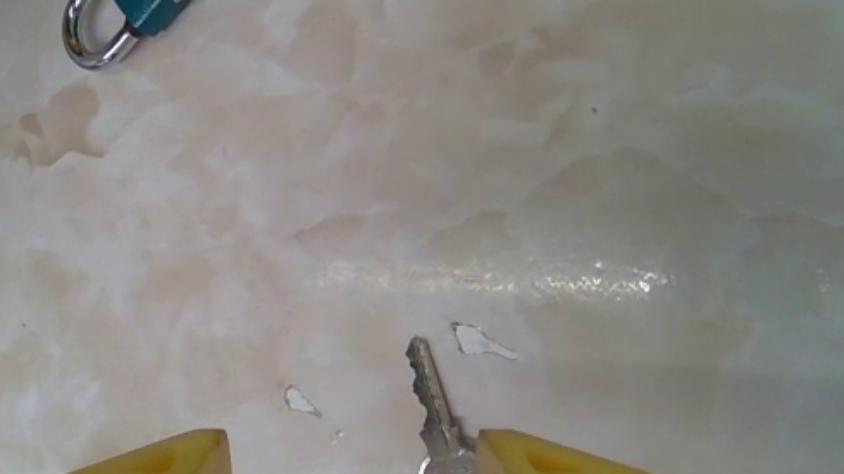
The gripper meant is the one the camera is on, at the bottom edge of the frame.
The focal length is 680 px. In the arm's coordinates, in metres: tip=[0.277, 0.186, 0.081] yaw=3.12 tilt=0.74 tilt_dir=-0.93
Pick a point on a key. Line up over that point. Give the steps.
Key: pixel (433, 407)
Going straight down, the gripper lands at: (505, 390)
Gap right in the picture ≈ -0.018 m
Gap up in the picture ≈ -0.005 m
Picture right, in the arm's axes = (cos(yaw), sin(yaw)) = (cos(3.12), sin(3.12)) = (-1.000, 0.022)
Picture up, in the arm's axes = (-sin(yaw), cos(yaw)) = (-0.022, -1.000)
Move = gap right × picture right + gap up × picture up = -0.018 × (-1.000, 0.022) + (-0.005) × (-0.022, -1.000) = (0.018, 0.005) m
Target = tip + move = (0.277, 0.186) + (0.018, 0.005) = (0.295, 0.191) m
Length of the move = √(0.018² + 0.005²) = 0.019 m
Lined up already (within 0.02 m)? 0.019 < 0.02, so yes
